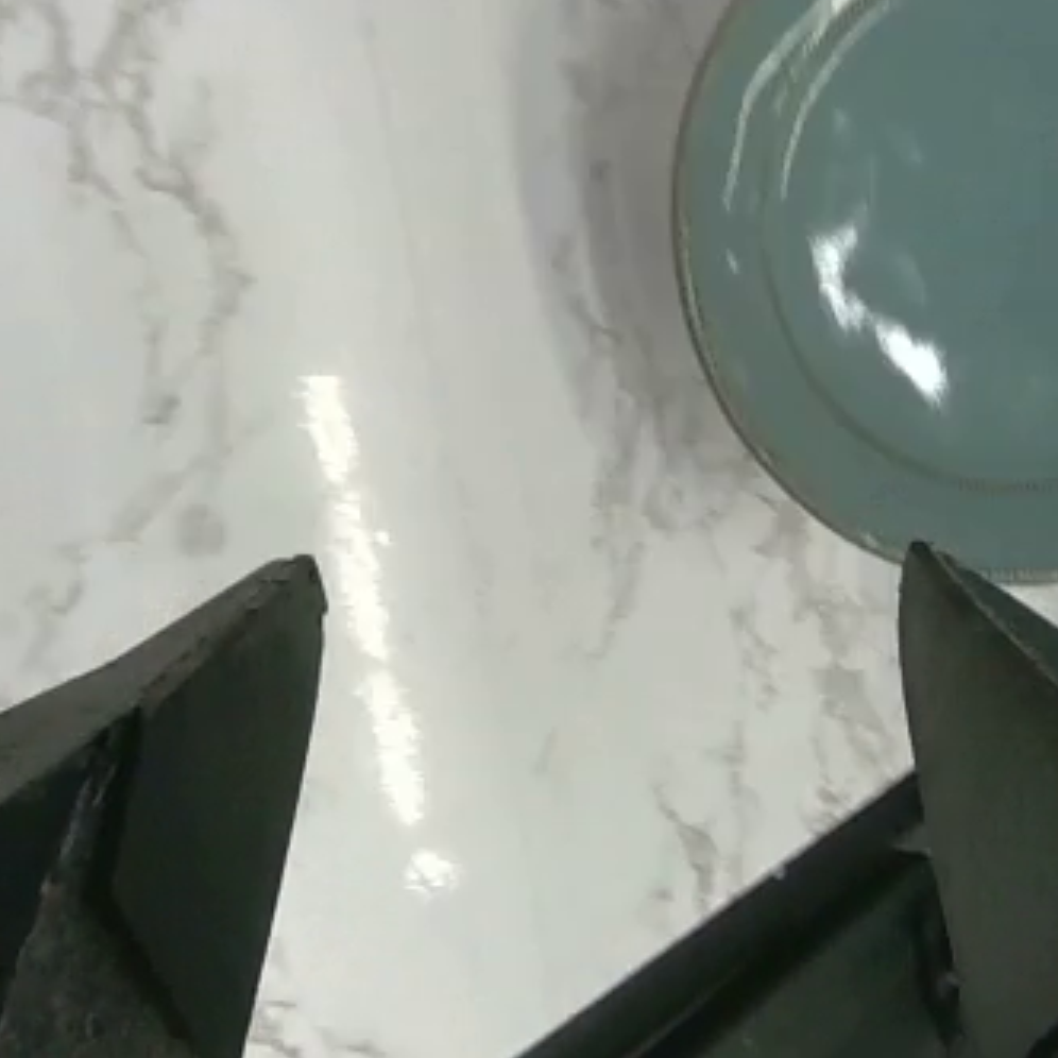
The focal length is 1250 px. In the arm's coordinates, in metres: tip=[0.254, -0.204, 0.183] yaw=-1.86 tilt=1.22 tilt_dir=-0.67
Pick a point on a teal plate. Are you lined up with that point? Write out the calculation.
Teal plate: at (1024, 90)
Spot straight below the gripper: (38, 621)
Error right in the picture: about 0.234 m
Error up in the picture: about 0.161 m
Picture right, in the arm's axes = (cos(yaw), sin(yaw)) = (cos(-1.86), sin(-1.86)) = (-0.285, -0.958)
Picture up, in the arm's axes = (-sin(yaw), cos(yaw)) = (0.958, -0.285)
Move = error right * picture right + error up * picture up = 0.234 * (-0.285, -0.958) + 0.161 * (0.958, -0.285) = (0.088, -0.270) m
New position = tip + move = (0.254, -0.204) + (0.088, -0.270) = (0.342, -0.474) m
Length of the move = sqrt(0.088^2 + (-0.270)^2) = 0.284 m
Lined up (within 0.02 m)? 0.284 >= 0.02, so no
